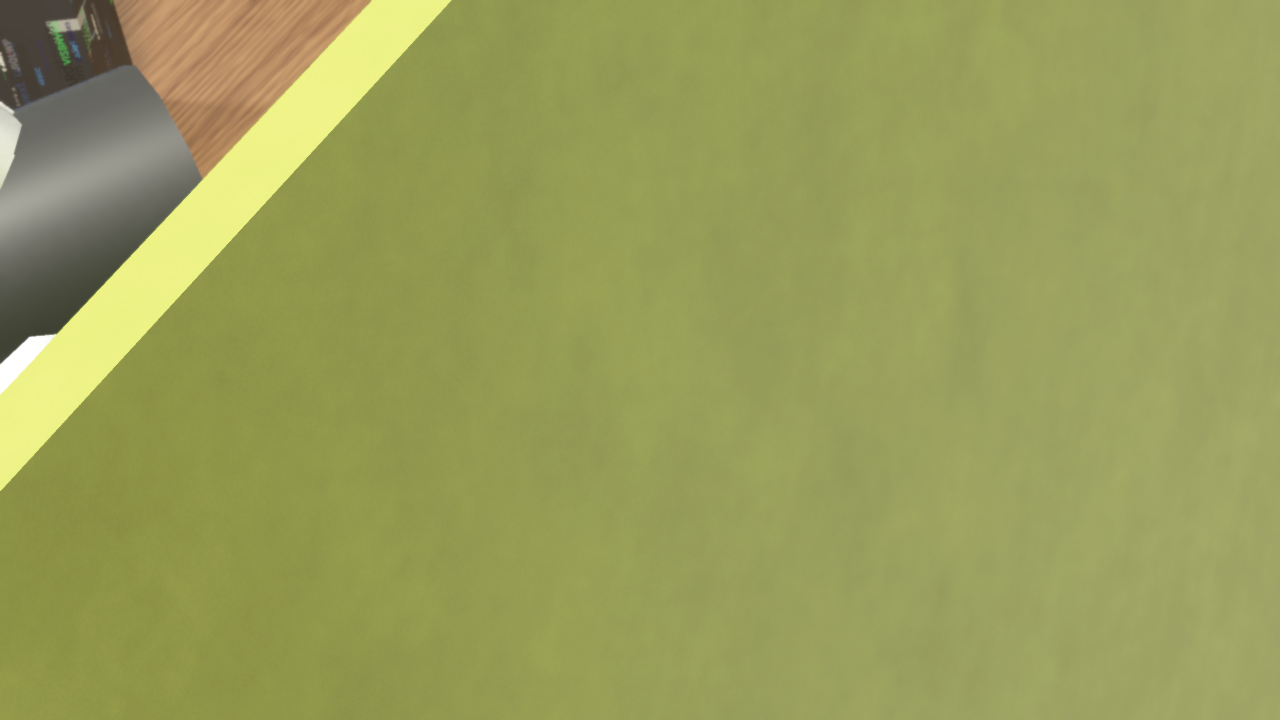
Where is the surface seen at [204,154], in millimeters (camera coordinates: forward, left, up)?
(1775, 204, 96)

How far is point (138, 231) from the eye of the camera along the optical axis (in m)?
1.123

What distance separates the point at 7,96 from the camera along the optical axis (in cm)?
176.7

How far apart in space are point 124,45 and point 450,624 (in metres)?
0.907

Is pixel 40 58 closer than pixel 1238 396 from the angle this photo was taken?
No

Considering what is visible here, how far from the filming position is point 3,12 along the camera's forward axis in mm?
1739

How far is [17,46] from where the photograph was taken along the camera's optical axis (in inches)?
68.89

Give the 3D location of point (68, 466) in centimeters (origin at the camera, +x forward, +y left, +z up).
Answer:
(79.5, 12.0, -2.2)

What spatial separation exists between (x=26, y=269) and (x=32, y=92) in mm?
666

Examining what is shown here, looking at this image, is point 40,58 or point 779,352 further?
point 40,58

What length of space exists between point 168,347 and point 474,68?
132 mm

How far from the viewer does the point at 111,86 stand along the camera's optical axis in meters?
1.149

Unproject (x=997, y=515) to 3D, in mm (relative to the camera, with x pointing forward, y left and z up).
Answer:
(1249, -118, -51)

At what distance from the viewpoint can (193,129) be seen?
70.65 inches

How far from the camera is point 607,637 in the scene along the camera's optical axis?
40.15 inches

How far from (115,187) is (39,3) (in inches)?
24.89

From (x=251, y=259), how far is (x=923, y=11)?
35.0 cm

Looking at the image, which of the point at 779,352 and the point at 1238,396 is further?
the point at 1238,396

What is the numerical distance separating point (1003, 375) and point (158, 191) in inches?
11.37

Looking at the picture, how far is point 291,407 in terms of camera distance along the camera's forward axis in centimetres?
86.7

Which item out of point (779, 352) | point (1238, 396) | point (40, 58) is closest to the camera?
point (779, 352)

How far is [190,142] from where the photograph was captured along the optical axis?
1.786m

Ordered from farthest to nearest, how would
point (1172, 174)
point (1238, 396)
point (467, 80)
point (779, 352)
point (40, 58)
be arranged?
point (40, 58), point (1238, 396), point (1172, 174), point (779, 352), point (467, 80)
